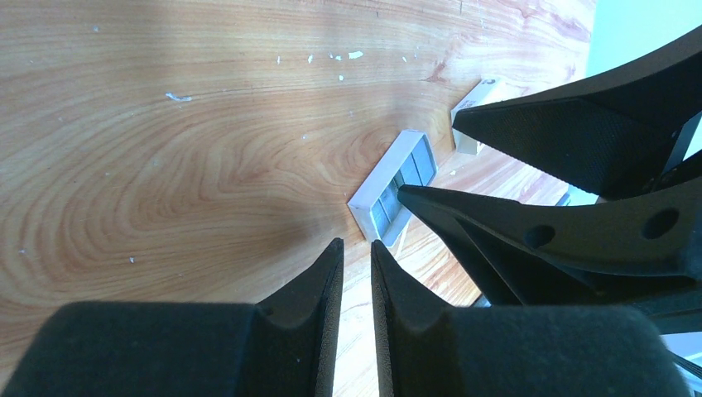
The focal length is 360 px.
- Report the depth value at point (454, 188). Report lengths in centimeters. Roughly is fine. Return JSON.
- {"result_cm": 25}
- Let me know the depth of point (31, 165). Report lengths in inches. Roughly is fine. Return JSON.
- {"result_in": 3}
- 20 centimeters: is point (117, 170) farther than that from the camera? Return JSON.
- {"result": false}
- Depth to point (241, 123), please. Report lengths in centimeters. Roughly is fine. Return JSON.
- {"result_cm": 12}
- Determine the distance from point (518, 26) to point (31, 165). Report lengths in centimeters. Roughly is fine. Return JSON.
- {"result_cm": 33}
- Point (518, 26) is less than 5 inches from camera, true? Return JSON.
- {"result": false}
